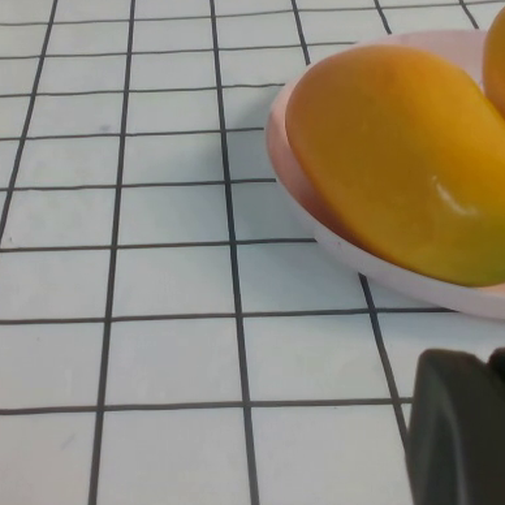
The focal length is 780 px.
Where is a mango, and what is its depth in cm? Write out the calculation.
Location: (436, 189)
Opposite edges: (351, 236), (493, 107)
Span in the image = √((493 - 351)² + (236 - 107)²) = 192 px
Physical span ≈ 6.6 cm
Depth = focal length · physical span / span in the image = 780 · 6.6 / 192 = 26.8 cm
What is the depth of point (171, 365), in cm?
27.6
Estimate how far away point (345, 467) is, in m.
0.24
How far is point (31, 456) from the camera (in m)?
0.25
